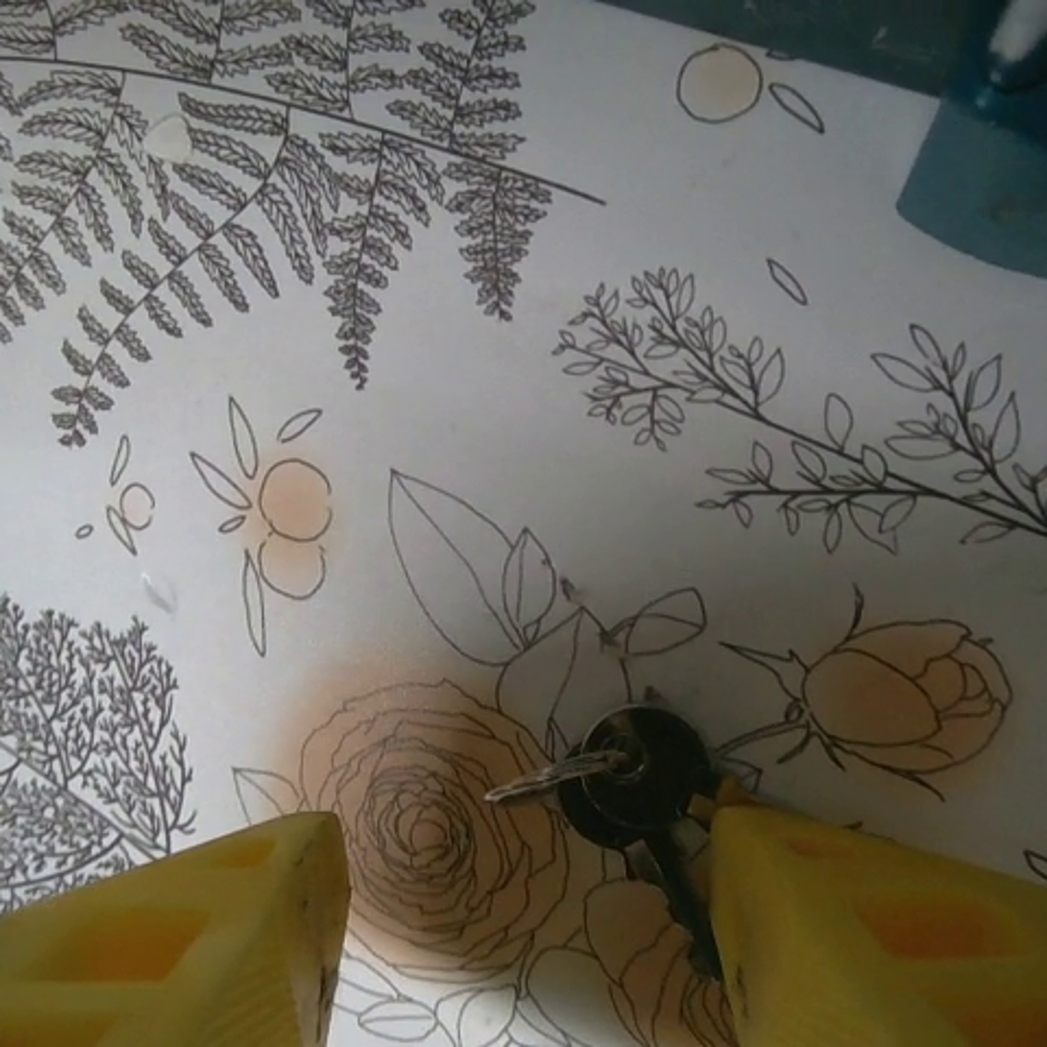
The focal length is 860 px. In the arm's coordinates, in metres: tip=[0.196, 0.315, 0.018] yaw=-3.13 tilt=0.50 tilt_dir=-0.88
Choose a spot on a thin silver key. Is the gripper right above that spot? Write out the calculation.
Thin silver key: pixel (583, 764)
Spot straight below the gripper: (547, 824)
Error right in the image ~ 0.005 m
Error up in the image ~ 0.007 m
Image right, in the arm's axes = (cos(yaw), sin(yaw)) = (cos(-3.13), sin(-3.13)) = (-1.000, -0.012)
Image up, in the arm's axes = (-sin(yaw), cos(yaw)) = (0.012, -1.000)
Move = error right * image right + error up * image up = 0.005 * (-1.000, -0.012) + 0.007 * (0.012, -1.000) = (-0.005, -0.007) m
New position = tip + move = (0.196, 0.315) + (-0.005, -0.007) = (0.191, 0.308) m
Distance to move = sqrt((-0.005)**2 + (-0.007)**2) = 0.009 m
Lined up (within 0.02 m)? 0.009 < 0.02, so yes
